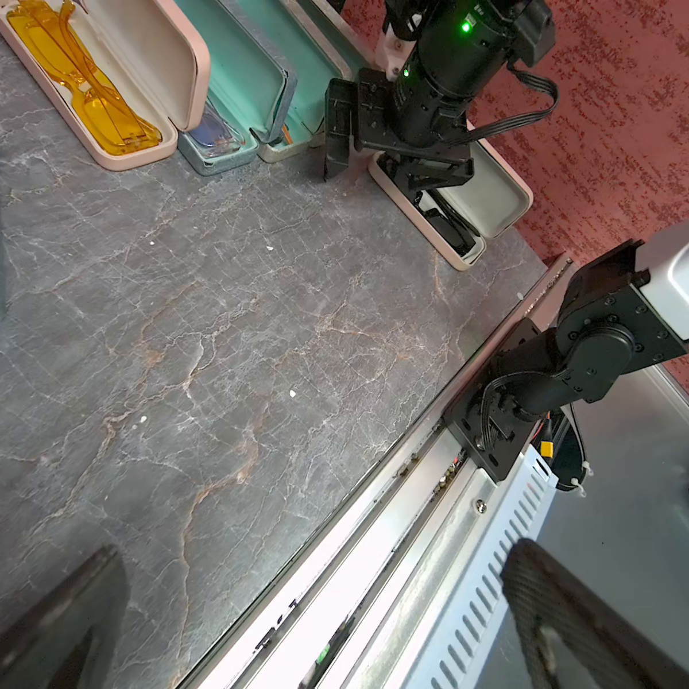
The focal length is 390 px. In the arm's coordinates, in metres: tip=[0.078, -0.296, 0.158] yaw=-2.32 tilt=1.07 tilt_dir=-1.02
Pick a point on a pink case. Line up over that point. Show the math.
Pink case: pixel (127, 161)
Where the gripper would land: (195, 575)
Gap right in the image ≈ -0.095 m
Gap up in the image ≈ 0.262 m
Image right, in the arm's axes = (cos(yaw), sin(yaw)) = (cos(-2.32), sin(-2.32)) = (-0.681, -0.732)
Image up, in the arm's axes = (-sin(yaw), cos(yaw)) = (0.732, -0.681)
Move = gap right × image right + gap up × image up = -0.095 × (-0.681, -0.732) + 0.262 × (0.732, -0.681) = (0.256, -0.109) m
New position = tip + move = (0.078, -0.296) + (0.256, -0.109) = (0.334, -0.405) m
Length of the move = √(0.256² + (-0.109)²) = 0.278 m
Lined up before moving (within 0.02 m)? 0.278 ≥ 0.02, so no
